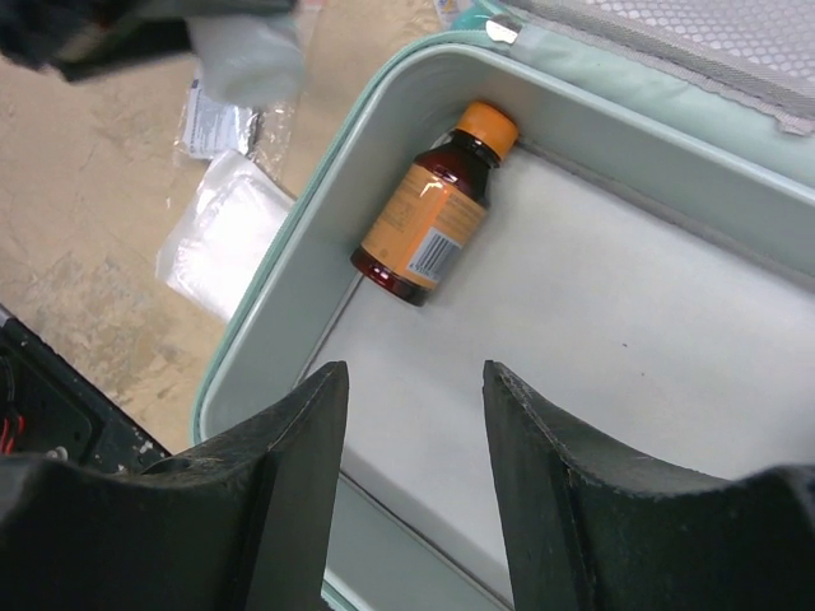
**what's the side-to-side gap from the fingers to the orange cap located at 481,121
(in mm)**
Right 31 mm

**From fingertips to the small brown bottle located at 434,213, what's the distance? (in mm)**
Approx. 106 mm

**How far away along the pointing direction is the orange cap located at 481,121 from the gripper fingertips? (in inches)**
Approx. 5.4 in

